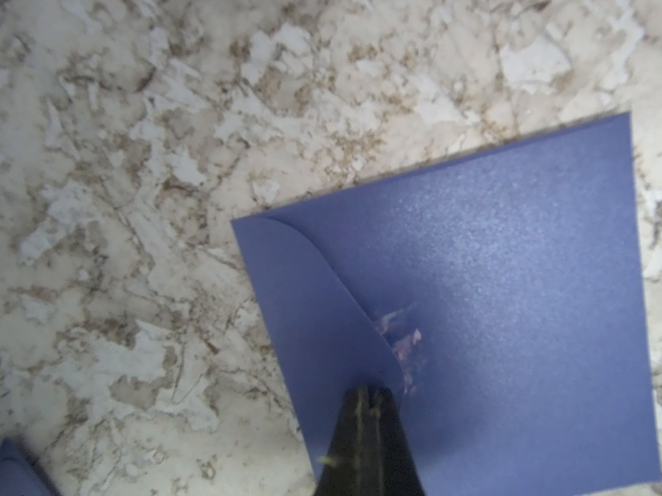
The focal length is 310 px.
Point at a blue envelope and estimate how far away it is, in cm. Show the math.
Location: (489, 303)
Endpoints: (289, 393), (643, 295)
Apparent size = √((643 - 289)² + (393 - 295)²) = 367 px
Real size ≈ 10.1 cm
Depth = focal length × real size / apparent size = 310 × 10.1 / 367 = 8.5 cm
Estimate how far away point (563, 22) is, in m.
0.072
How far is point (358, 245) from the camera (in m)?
0.083
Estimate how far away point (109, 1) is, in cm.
7.5
